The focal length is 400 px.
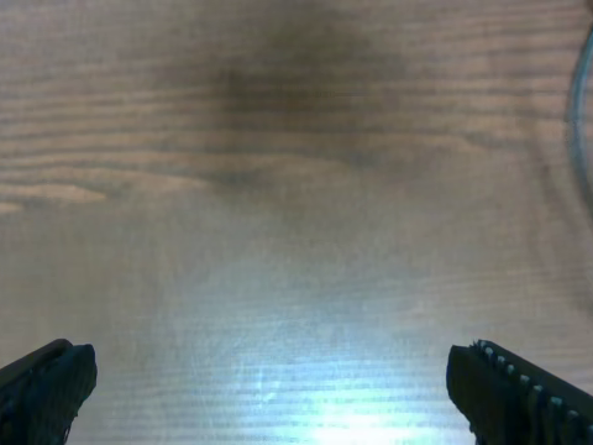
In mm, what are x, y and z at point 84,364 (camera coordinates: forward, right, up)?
(89, -49, -33)

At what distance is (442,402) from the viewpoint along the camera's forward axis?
257 millimetres

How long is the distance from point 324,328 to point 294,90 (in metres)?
0.156

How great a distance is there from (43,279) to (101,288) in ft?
0.135

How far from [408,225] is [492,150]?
2.86 inches

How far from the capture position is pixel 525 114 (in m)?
0.266

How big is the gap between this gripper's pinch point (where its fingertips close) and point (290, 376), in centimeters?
17.5

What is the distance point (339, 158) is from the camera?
0.264 meters

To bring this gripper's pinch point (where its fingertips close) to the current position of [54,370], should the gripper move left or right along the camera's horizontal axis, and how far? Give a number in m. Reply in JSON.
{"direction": "left", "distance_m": 0.042}

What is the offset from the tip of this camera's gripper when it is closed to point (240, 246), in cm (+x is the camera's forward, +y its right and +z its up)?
(16.6, -3.1, 1.8)

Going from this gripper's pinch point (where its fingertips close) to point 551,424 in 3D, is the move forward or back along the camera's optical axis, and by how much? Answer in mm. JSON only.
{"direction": "back", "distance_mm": 31}

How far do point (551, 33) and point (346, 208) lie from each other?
0.175m

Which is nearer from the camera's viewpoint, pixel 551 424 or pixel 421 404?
pixel 551 424

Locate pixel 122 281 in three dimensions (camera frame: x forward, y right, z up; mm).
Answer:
(260, -116, -39)

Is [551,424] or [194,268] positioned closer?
[551,424]

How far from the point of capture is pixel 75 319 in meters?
0.258

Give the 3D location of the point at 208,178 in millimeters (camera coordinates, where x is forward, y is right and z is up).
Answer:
(263, -59, 29)

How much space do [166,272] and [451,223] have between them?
0.188 m

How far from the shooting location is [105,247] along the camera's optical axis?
0.855 ft

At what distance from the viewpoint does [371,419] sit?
0.257 metres

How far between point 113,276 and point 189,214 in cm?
6.6

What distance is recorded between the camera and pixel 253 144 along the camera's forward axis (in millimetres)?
264

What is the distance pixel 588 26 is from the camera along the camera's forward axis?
268 millimetres

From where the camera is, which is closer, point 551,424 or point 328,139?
point 551,424

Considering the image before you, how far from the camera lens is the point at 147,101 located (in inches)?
10.44
